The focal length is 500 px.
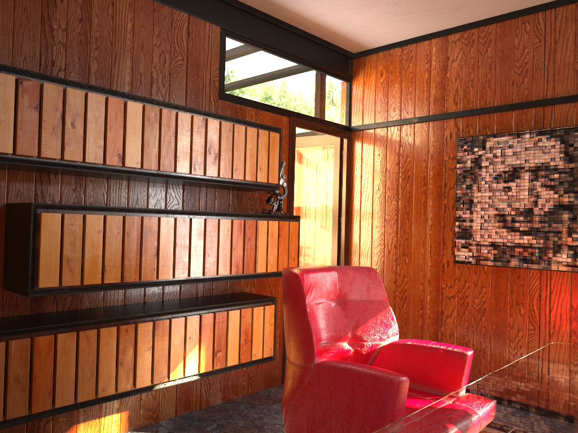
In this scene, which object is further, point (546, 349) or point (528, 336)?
point (528, 336)

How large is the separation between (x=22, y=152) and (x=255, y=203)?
1615 millimetres

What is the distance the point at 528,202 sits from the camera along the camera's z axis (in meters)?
3.12

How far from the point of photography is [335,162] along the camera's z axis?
417 cm

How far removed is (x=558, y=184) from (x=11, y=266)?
298cm

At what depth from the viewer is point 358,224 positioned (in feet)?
13.4

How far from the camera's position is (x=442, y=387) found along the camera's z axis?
2.04 m

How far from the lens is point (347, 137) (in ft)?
13.5

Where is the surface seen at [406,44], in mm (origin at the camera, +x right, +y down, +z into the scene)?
(891, -1312, 3808)

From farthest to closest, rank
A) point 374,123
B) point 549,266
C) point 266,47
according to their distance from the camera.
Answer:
point 374,123 → point 266,47 → point 549,266

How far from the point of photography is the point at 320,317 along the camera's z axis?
7.30 ft

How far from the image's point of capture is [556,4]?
122 inches

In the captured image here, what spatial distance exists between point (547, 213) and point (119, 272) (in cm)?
248

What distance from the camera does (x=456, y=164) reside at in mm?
3464

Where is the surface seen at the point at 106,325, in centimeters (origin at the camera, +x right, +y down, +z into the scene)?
(-84, 50, 231)

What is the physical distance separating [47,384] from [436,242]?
262 cm

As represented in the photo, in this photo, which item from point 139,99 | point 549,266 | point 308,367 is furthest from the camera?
point 549,266

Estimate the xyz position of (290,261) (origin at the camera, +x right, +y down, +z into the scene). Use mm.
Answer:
(9, 288, 3169)

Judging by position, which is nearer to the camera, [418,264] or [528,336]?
[528,336]

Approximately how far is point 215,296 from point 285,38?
1886 mm

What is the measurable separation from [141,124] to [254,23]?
1367mm

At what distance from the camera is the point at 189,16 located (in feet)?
9.77

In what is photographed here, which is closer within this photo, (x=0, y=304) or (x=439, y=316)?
(x=0, y=304)
